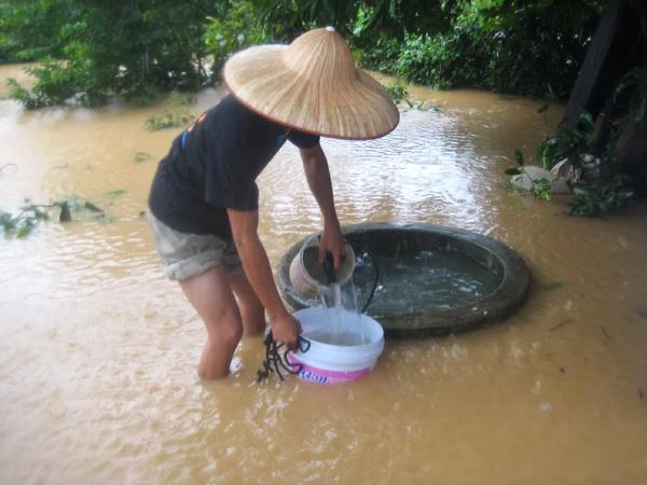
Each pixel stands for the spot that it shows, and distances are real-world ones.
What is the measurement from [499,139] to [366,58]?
5.58 m

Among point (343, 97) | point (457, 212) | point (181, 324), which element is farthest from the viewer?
point (457, 212)

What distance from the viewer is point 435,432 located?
2359 millimetres

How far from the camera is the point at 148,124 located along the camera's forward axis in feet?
25.5

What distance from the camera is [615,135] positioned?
4.63 meters

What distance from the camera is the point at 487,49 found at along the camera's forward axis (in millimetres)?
9508

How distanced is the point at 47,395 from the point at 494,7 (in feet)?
26.2

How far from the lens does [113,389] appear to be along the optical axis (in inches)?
105

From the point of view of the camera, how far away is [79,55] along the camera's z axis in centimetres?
873

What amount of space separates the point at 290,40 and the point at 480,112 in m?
4.00

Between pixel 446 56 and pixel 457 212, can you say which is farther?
pixel 446 56

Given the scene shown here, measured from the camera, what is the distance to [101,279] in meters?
3.72

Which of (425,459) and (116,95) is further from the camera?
(116,95)

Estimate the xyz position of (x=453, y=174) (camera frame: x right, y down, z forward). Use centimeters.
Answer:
(133, -70, 548)

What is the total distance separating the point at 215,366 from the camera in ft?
8.72

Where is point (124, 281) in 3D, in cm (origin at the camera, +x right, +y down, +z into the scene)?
(-136, 27, 368)

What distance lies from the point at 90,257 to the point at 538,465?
333cm

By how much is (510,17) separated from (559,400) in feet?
24.4

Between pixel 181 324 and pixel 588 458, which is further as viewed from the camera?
pixel 181 324

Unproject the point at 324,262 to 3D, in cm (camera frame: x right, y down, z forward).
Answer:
(0, 10, 281)

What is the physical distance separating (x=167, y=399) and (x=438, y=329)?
4.71 ft

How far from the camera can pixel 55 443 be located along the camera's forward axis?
7.73 feet

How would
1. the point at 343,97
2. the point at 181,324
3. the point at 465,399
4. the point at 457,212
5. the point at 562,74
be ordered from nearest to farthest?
the point at 343,97 → the point at 465,399 → the point at 181,324 → the point at 457,212 → the point at 562,74
